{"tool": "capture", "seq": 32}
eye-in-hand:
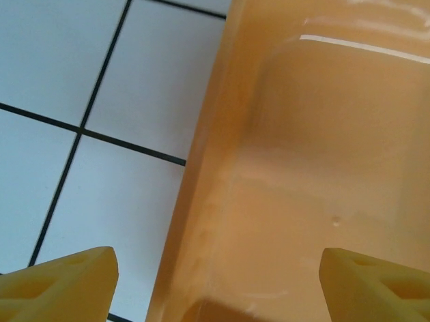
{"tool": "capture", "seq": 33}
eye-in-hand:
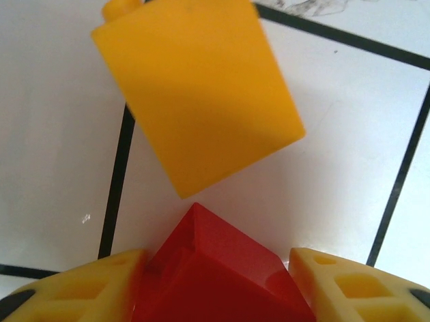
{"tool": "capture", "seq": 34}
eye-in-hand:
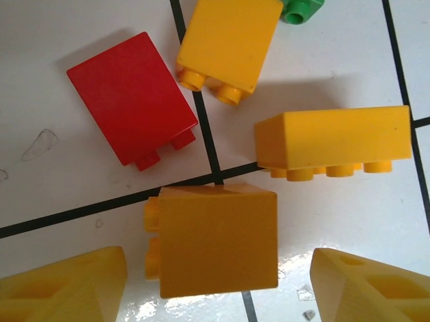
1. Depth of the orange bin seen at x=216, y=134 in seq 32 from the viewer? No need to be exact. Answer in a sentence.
The orange bin seen at x=216, y=134 in seq 32 sits about 167 mm away.
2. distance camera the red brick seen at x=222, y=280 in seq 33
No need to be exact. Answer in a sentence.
It's about 67 mm away.
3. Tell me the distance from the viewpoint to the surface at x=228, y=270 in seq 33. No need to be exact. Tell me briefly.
Looks like 67 mm.
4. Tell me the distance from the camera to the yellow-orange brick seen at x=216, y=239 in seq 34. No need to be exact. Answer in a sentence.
It's 84 mm away.
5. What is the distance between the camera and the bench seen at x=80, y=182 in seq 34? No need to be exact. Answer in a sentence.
That's 107 mm.
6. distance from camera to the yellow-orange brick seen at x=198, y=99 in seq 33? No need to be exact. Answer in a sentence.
The yellow-orange brick seen at x=198, y=99 in seq 33 sits about 56 mm away.
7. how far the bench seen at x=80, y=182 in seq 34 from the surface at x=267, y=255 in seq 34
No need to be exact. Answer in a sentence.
I'd say 77 mm.
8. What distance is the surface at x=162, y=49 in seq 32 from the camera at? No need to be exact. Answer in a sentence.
It's about 176 mm away.
